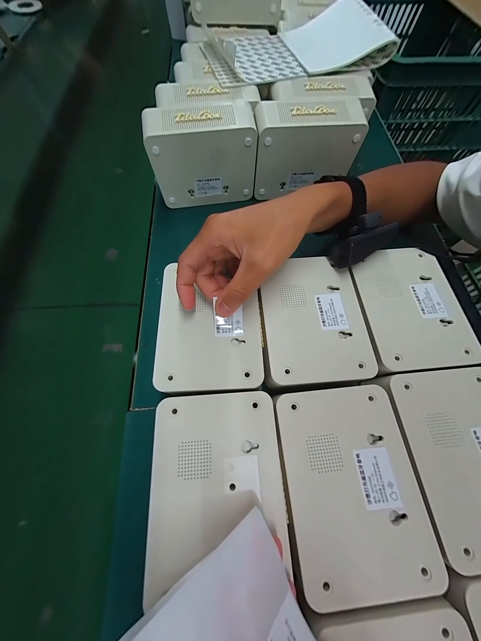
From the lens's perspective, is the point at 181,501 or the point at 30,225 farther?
the point at 30,225

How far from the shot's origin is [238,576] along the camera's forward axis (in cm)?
12.3

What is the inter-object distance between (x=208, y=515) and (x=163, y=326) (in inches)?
6.35

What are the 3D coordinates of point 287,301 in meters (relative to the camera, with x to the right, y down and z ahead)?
(0.051, -0.021, 0.230)

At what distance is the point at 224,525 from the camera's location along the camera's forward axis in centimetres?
16.0

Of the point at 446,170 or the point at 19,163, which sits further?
the point at 19,163

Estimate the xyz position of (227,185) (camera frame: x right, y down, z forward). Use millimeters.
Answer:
(-19, -204, 322)

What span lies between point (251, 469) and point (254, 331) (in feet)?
0.387

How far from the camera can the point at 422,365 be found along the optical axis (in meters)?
0.206

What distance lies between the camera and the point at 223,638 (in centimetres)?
10.7

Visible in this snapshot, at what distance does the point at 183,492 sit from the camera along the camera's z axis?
0.164 m

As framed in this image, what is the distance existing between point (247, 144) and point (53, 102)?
0.856m

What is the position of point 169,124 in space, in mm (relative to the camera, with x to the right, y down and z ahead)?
(-85, -235, 255)

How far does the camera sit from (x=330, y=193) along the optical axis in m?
0.202

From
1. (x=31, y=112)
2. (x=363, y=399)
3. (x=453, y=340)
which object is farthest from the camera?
(x=31, y=112)

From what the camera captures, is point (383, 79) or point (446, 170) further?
point (383, 79)

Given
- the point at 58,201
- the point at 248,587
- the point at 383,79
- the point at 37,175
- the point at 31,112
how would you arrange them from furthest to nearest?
the point at 58,201
the point at 37,175
the point at 31,112
the point at 383,79
the point at 248,587

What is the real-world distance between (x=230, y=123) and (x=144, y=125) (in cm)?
10.3

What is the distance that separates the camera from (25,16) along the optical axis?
0.595 m

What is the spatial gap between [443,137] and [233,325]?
2.446ft

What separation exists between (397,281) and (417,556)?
0.776 feet

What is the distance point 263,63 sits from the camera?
0.982 ft

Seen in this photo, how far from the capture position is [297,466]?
0.573ft
